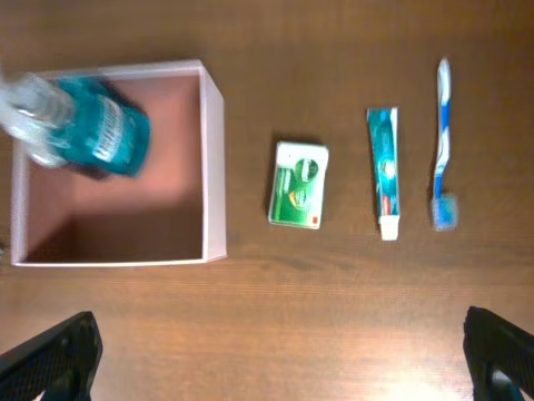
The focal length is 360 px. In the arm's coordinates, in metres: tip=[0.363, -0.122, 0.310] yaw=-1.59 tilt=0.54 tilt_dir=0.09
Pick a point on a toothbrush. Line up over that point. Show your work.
Toothbrush: at (445, 211)
Where the gripper would land: (292, 259)
Gap right in the picture: about 0.166 m
Gap up in the picture: about 0.055 m
Picture right, in the arm's axes = (cos(yaw), sin(yaw)) = (cos(-1.59), sin(-1.59)) = (-0.019, -1.000)
Picture up, in the arm's axes = (-sin(yaw), cos(yaw)) = (1.000, -0.019)
Move = gap right * picture right + gap up * picture up = 0.166 * (-0.019, -1.000) + 0.055 * (1.000, -0.019) = (0.052, -0.167) m
New position = tip + move = (0.363, -0.122) + (0.052, -0.167) = (0.415, -0.289) m
Distance to move = sqrt(0.052^2 + (-0.167)^2) = 0.175 m
Lined up before the move (within 0.02 m)? 0.175 >= 0.02, so no
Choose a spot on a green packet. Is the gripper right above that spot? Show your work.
Green packet: at (302, 157)
Where the gripper would land: (292, 259)
Gap right in the picture: about 0.011 m
Gap up in the picture: about 0.112 m
Picture right, in the arm's axes = (cos(yaw), sin(yaw)) = (cos(-1.59), sin(-1.59)) = (-0.019, -1.000)
Picture up, in the arm's axes = (-sin(yaw), cos(yaw)) = (1.000, -0.019)
Move = gap right * picture right + gap up * picture up = 0.011 * (-0.019, -1.000) + 0.112 * (1.000, -0.019) = (0.112, -0.013) m
New position = tip + move = (0.363, -0.122) + (0.112, -0.013) = (0.475, -0.135) m
Distance to move = sqrt(0.112^2 + (-0.013)^2) = 0.113 m
Lined up (within 0.02 m)? 0.113 >= 0.02, so no
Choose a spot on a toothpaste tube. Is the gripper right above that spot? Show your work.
Toothpaste tube: at (381, 116)
Where the gripper would land: (292, 259)
Gap right in the picture: about 0.101 m
Gap up in the picture: about 0.163 m
Picture right, in the arm's axes = (cos(yaw), sin(yaw)) = (cos(-1.59), sin(-1.59)) = (-0.019, -1.000)
Picture up, in the arm's axes = (-sin(yaw), cos(yaw)) = (1.000, -0.019)
Move = gap right * picture right + gap up * picture up = 0.101 * (-0.019, -1.000) + 0.163 * (1.000, -0.019) = (0.161, -0.104) m
New position = tip + move = (0.363, -0.122) + (0.161, -0.104) = (0.524, -0.226) m
Distance to move = sqrt(0.161^2 + (-0.104)^2) = 0.192 m
Lined up (within 0.02 m)? 0.192 >= 0.02, so no
